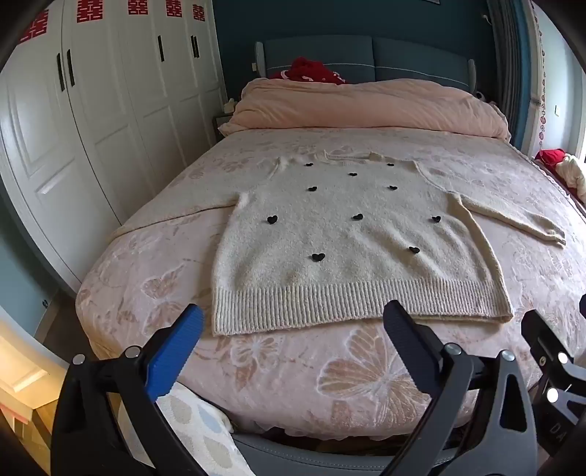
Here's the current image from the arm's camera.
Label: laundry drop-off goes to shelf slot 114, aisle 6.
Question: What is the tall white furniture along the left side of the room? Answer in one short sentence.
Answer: It is a white wardrobe with dark handles.

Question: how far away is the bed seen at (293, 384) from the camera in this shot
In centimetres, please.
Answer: 21.1

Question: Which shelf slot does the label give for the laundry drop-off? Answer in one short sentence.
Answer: The label gives shelf slot 114.

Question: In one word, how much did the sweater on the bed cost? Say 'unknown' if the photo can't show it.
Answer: Unknown

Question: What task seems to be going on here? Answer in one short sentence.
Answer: It looks like a garment laid out flat is about to be folded.

